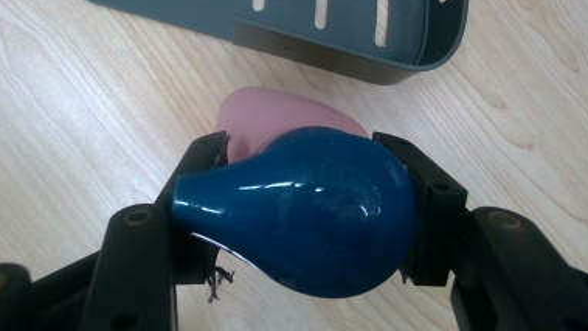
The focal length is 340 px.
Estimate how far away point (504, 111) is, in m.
0.23
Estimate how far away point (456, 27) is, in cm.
18.2
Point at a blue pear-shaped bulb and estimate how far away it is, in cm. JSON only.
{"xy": [304, 209], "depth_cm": 7.4}
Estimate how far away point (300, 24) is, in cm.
21.1
